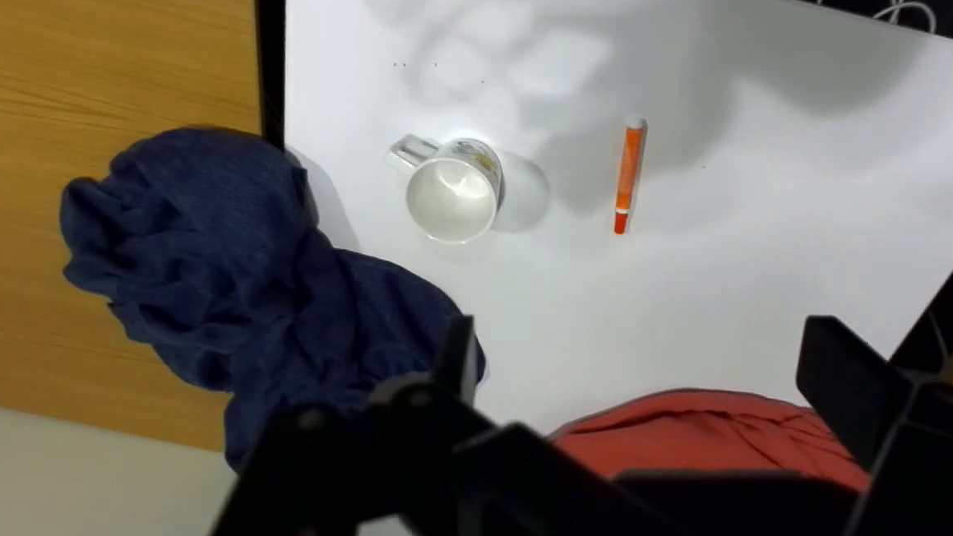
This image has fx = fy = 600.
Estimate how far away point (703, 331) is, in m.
0.747
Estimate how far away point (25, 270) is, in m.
0.837
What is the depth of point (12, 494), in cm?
88.9
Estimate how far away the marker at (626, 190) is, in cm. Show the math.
Real span ≈ 12.6 cm
Edge pixels: (620, 233), (637, 117)
Apparent span = √((637 − 620)² + (233 − 117)²) = 117 px
Distance from the camera = focal length × real span / apparent span = 600 × 12.6 / 117 = 64.6 cm
